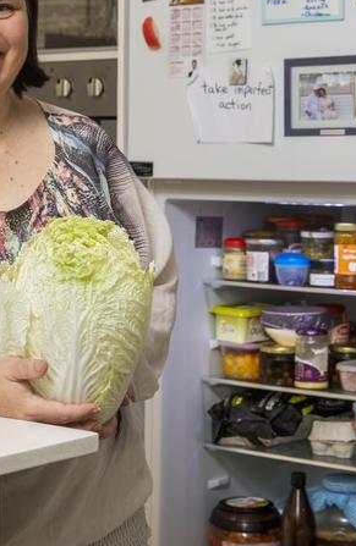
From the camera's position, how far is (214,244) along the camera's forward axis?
11.5ft

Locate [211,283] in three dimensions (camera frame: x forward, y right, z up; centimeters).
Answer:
(346, 9, -3)

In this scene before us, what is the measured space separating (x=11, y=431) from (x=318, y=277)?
1.81 m

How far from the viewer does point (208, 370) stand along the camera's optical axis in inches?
137

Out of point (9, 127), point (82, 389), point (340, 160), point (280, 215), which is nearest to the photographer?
point (82, 389)

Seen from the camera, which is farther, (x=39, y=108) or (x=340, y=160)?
(x=340, y=160)

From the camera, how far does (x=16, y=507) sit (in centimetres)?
187

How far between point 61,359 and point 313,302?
2036 mm

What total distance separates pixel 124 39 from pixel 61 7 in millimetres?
308

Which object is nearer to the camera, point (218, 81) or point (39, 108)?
point (39, 108)

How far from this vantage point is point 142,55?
3.29 metres

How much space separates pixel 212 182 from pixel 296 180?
0.96 ft

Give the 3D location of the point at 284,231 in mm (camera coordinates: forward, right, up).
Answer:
(3464, 285, 112)

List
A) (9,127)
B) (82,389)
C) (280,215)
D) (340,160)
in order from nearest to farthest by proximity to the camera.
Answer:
(82,389)
(9,127)
(340,160)
(280,215)

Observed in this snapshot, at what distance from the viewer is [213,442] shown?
3.50 meters

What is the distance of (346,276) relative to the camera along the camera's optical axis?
3.21 m

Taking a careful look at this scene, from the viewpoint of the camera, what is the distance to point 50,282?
1.66 metres

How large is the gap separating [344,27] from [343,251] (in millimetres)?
574

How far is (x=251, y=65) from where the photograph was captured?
3.10 m

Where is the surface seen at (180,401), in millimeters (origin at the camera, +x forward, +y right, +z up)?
(3372, 6, -334)

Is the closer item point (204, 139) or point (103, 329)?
point (103, 329)

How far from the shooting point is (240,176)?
3.13 m

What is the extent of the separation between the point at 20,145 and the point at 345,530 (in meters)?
1.74
